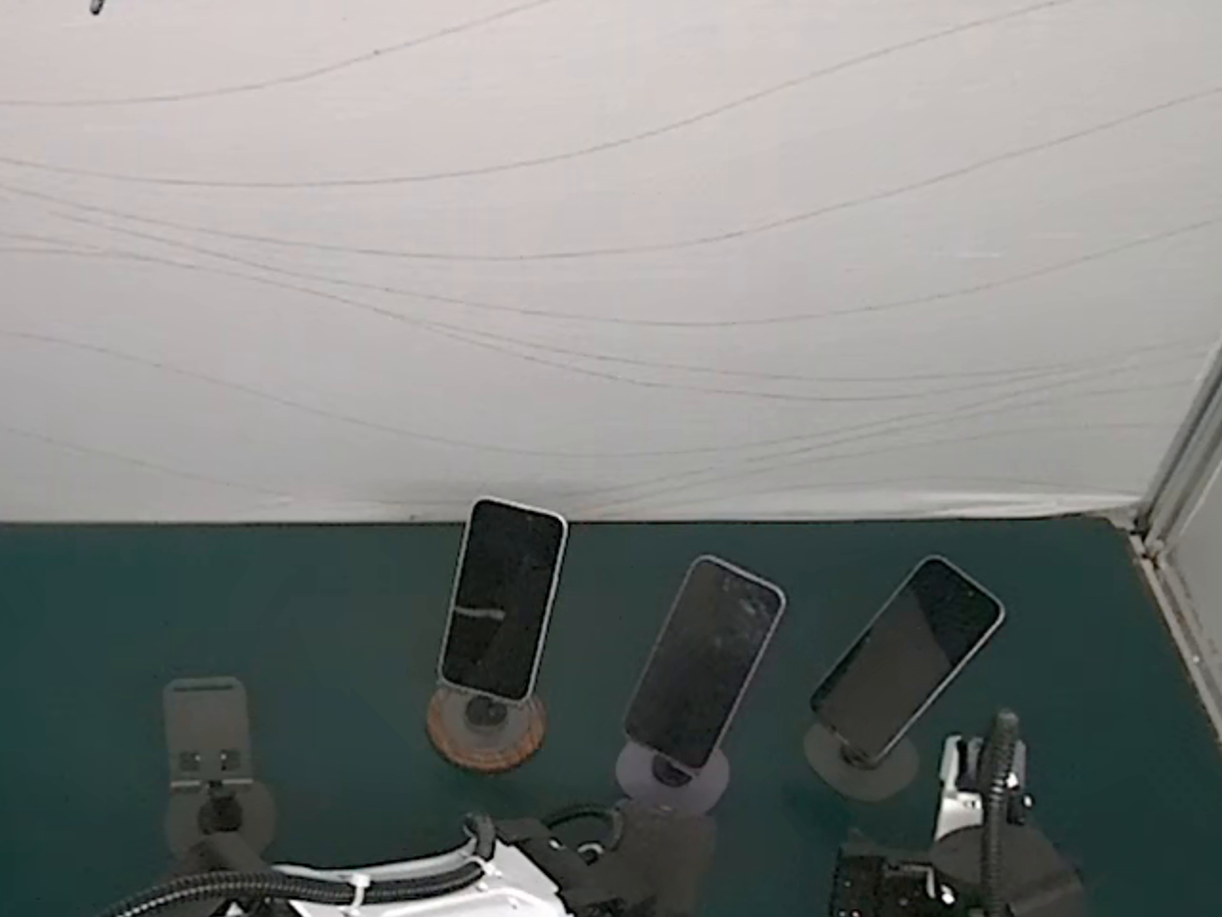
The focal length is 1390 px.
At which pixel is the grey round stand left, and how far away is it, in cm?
(218, 818), 105.8 cm
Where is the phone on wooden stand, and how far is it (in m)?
(521, 546), 1.008 m
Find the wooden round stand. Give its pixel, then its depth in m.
(487, 734), 1.100 m
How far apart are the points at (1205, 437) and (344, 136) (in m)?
0.766
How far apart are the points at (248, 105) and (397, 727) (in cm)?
46.9
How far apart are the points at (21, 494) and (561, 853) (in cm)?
71.0
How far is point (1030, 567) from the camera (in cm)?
123.7
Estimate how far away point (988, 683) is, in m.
0.988
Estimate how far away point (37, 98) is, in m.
0.970
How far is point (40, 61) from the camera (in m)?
0.942
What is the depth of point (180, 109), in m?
0.966
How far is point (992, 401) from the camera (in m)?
1.189
